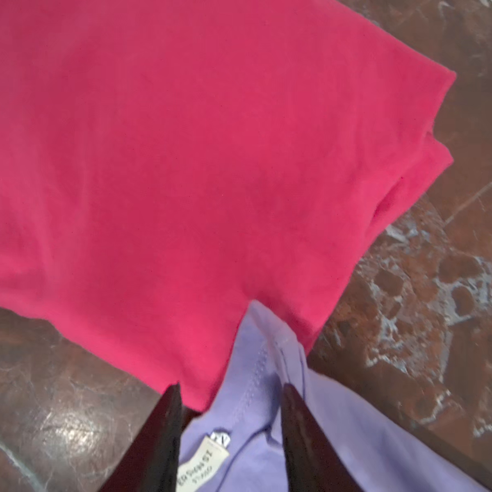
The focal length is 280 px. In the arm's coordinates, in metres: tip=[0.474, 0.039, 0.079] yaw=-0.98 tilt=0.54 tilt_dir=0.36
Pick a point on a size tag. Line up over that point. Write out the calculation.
Size tag: pixel (197, 470)
Going straight down, the gripper lands at: (215, 359)
Offset right in the picture ~ -0.008 m
Offset up in the picture ~ -0.057 m
Picture right, in the arm's axes = (cos(yaw), sin(yaw)) = (cos(-0.98), sin(-0.98)) = (0.557, -0.830)
Picture up, in the arm's axes = (-sin(yaw), cos(yaw)) = (0.830, 0.557)
Move = offset right * picture right + offset up * picture up = -0.008 * (0.557, -0.830) + (-0.057) * (0.830, 0.557) = (-0.052, -0.025) m
Goal = tip + move = (0.474, 0.039) + (-0.052, -0.025) = (0.422, 0.014) m
Length of the move = sqrt((-0.052)**2 + (-0.025)**2) = 0.058 m
Lined up before the move (within 0.02 m)? 0.058 >= 0.02, so no
